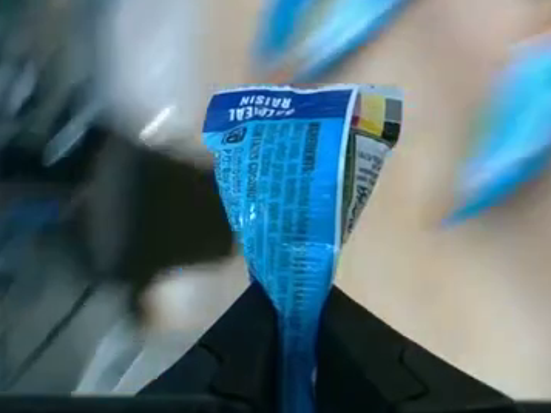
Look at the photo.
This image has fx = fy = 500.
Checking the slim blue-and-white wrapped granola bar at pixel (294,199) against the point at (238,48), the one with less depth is the slim blue-and-white wrapped granola bar at pixel (294,199).
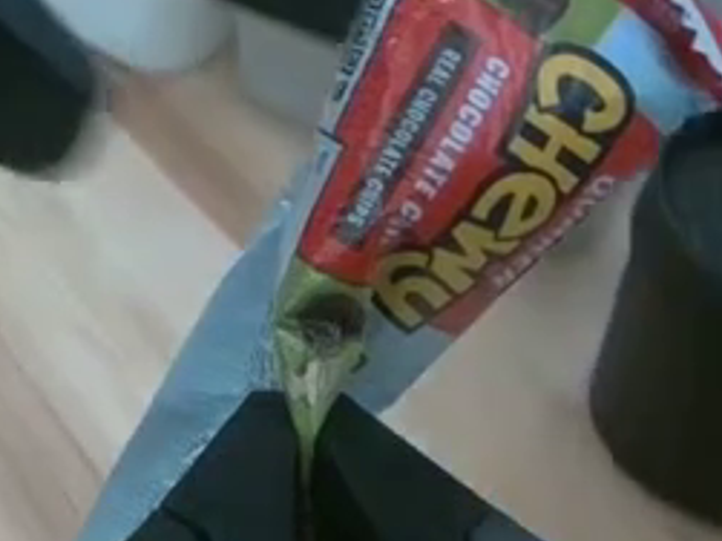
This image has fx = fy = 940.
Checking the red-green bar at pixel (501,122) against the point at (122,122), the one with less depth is the red-green bar at pixel (501,122).
